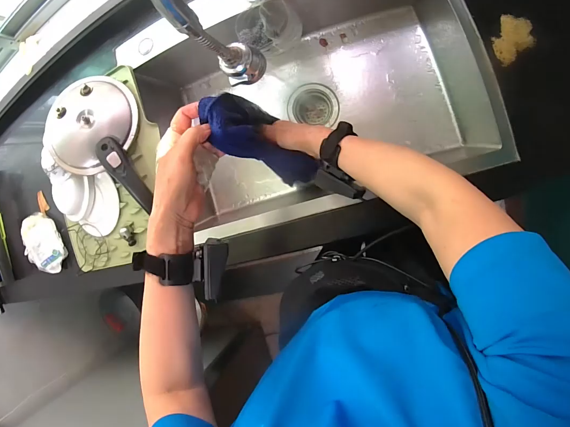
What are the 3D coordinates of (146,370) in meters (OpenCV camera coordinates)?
(-0.159, 0.181, 0.324)

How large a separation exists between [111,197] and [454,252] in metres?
0.62

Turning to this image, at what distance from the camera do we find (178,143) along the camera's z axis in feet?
1.10

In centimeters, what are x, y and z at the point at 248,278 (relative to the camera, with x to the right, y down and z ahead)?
(-19.2, 34.2, 170.8)

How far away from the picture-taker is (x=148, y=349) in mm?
328

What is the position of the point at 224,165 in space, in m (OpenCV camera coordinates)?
(-0.143, -0.115, 0.771)

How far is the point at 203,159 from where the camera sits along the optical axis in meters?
0.38

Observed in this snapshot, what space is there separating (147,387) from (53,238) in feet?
1.91

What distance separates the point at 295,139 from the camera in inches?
18.34

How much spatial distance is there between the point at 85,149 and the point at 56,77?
9.93 inches

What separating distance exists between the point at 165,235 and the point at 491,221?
1.017ft

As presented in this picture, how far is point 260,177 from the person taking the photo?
0.75m

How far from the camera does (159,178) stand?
332mm

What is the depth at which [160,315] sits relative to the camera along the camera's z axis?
1.087ft

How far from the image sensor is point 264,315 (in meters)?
1.63

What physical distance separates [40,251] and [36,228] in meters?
0.06

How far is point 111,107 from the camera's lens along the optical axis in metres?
0.55
